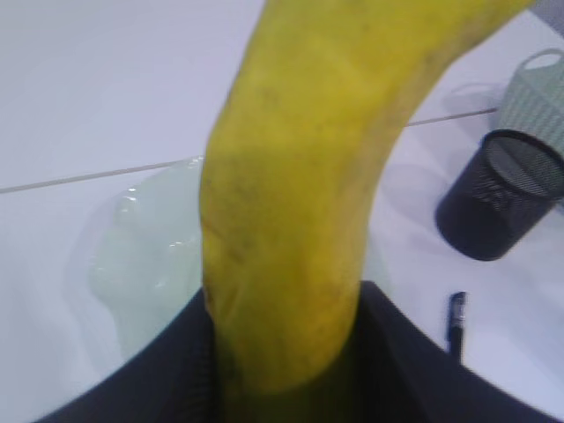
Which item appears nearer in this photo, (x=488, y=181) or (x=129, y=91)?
(x=488, y=181)

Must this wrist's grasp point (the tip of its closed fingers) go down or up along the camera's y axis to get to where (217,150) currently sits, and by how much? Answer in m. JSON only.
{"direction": "up", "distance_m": 0.040}

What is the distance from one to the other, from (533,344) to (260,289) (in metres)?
0.397

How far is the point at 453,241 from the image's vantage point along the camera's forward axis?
1.419 feet

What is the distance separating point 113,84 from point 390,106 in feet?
1.610

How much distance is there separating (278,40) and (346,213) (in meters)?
0.032

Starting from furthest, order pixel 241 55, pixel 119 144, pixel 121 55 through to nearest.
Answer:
pixel 241 55 > pixel 121 55 > pixel 119 144

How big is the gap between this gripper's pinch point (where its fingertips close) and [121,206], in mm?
257

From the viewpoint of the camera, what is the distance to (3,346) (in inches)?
12.16

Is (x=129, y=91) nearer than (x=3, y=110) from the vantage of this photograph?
No

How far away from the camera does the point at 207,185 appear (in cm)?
7.9

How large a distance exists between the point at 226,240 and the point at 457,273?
0.390m

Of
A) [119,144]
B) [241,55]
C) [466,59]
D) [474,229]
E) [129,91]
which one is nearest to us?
[474,229]

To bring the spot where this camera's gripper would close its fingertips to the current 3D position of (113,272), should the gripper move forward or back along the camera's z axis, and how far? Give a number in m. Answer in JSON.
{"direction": "forward", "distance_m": 0.204}

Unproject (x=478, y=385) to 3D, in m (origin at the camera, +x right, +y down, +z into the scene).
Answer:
(0.032, 0.031, 0.071)

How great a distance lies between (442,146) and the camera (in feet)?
1.757

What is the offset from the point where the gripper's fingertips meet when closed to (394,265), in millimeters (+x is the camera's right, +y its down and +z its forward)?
(103, 34, 291)

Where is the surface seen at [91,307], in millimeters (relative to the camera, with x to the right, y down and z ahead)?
(-148, 86, 336)

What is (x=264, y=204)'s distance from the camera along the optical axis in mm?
73

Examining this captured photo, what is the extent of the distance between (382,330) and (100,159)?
0.400 meters

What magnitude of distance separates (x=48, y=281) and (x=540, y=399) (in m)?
0.404

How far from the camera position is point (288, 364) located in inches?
3.12

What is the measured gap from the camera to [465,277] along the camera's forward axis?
16.42 inches

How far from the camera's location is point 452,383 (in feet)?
0.233

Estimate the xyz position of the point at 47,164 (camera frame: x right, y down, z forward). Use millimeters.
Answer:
(-224, -31, 415)

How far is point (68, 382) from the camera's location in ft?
0.990

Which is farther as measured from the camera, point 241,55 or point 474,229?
point 241,55
